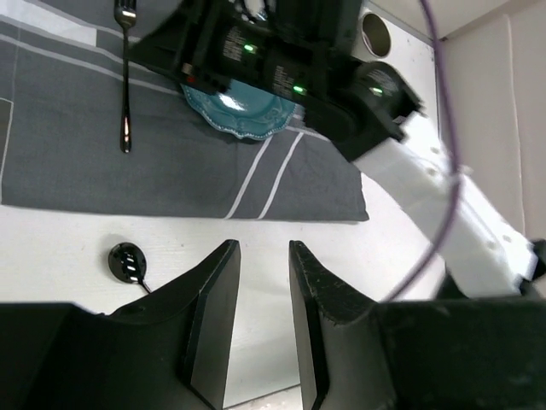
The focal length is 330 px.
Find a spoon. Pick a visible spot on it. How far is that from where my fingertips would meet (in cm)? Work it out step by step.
Where the fingertips would meet: pixel (262, 246), depth ≈ 14.9 cm
Spoon: pixel (126, 260), depth ≈ 36.0 cm
Ahead = object depth - fingertip depth = 36.0 - 14.9 = 21.1 cm
Right of the fingertips ≈ -15.6 cm
Down from the fingertips ≈ 3.9 cm
Distance = √(ahead² + right² + down²) = √(21.1² + (-15.6)² + 3.9²) = 26.5 cm
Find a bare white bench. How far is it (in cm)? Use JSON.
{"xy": [51, 247], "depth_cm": 34.1}
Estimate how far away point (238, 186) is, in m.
0.471
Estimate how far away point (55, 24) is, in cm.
35.1
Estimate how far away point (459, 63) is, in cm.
84.0
